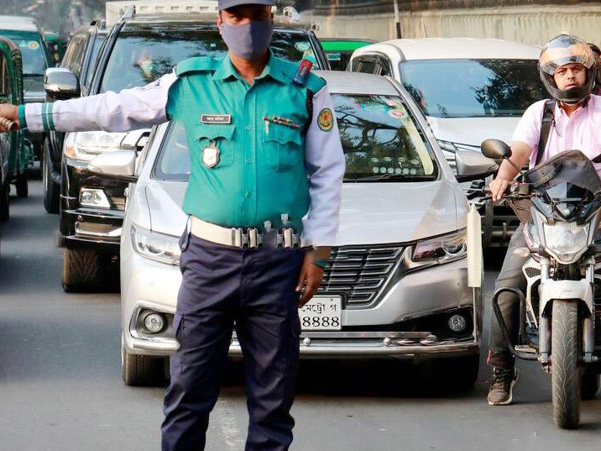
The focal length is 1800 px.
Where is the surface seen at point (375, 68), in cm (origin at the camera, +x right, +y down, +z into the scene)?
(70, -147, 1688)

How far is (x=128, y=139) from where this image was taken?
505 inches

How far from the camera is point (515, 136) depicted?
8455 millimetres

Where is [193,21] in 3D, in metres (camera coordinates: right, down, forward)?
(-0.86, -1.65, 14.54)

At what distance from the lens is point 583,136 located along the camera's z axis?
8.27 metres

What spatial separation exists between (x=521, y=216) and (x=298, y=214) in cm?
266

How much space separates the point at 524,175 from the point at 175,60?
6191 millimetres

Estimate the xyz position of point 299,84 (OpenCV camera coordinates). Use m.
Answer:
(0.00, -0.46, 5.85)

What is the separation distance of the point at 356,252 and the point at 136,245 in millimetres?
1090

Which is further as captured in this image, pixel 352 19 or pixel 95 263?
pixel 352 19

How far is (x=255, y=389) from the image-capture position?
234 inches

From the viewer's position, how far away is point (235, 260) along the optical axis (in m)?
5.78

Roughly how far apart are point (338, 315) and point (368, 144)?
1690 mm

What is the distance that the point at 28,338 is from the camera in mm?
10667

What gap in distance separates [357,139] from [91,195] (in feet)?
9.23

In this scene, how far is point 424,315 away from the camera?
856 cm

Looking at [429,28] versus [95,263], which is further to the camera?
[429,28]

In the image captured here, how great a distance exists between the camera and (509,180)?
810cm

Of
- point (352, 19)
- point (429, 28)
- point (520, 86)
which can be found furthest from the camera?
point (352, 19)

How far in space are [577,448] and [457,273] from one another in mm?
1296

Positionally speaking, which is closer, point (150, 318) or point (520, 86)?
point (150, 318)

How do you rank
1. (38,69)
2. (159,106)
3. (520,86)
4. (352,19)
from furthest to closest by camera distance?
1. (352,19)
2. (38,69)
3. (520,86)
4. (159,106)

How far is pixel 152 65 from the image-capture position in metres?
13.9
